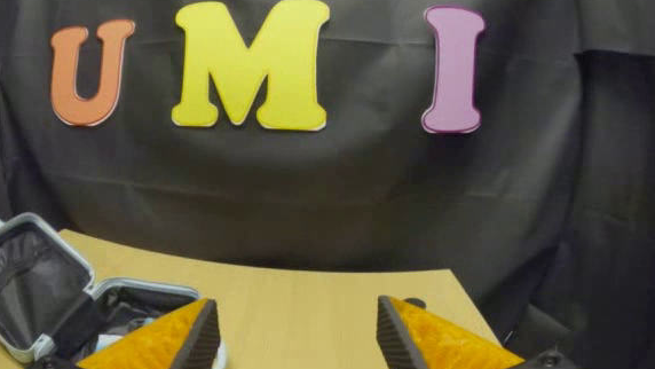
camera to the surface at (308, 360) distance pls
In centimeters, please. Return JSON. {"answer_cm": 55.7}
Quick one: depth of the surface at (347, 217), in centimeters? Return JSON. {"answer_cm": 85.4}
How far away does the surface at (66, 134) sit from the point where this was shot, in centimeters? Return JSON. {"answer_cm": 84.6}
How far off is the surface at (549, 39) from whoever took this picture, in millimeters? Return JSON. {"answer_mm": 794}
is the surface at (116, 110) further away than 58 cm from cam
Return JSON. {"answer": true}
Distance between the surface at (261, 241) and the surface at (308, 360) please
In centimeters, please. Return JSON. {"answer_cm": 39.2}
